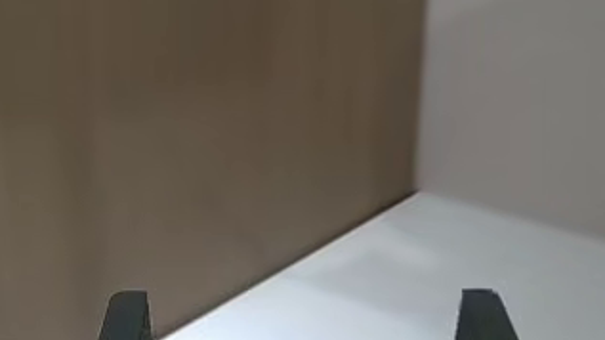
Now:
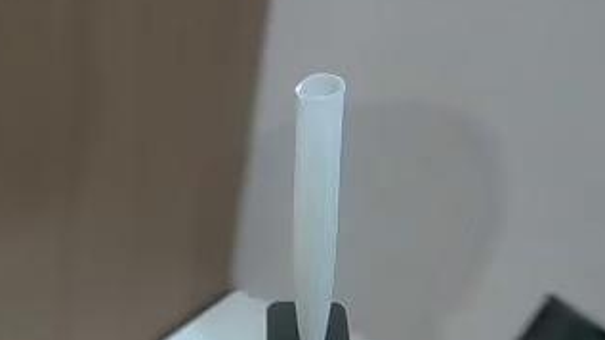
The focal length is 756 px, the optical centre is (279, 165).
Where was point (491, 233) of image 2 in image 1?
out of view
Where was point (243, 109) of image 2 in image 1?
[415, 5]
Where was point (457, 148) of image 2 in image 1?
out of view
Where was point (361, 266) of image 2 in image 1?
[545, 153]
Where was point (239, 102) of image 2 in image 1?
out of view
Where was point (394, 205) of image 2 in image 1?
[576, 84]
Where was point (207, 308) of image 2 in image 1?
[391, 206]
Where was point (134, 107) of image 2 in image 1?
out of view
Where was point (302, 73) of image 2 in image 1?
out of view
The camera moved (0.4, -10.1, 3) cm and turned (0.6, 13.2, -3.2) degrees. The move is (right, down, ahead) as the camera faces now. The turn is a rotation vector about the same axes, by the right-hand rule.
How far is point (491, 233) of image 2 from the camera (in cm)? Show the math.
Match in image 1: out of view, so can't triangulate
Depth ≈ 72.7 cm
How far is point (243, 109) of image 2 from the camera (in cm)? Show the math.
Match in image 1: (415, 5)
Lens distortion: small
Without the rotation = (415, 5) rotated by (-0.6, -13.2, 3.2) degrees = (248, 19)
Parallax in y = 19 − 109 = -90 px
Pixels from centre = 19 − 165 = -146 px
Depth = (focal length × move down − pixels from centre × move ahead) / parallax = (756 × (-10.1) − (-146) × 3) / (-90) = (-7635.6 − (-438)) / (-90) = -7197.6 / (-90) = 80.0 cm
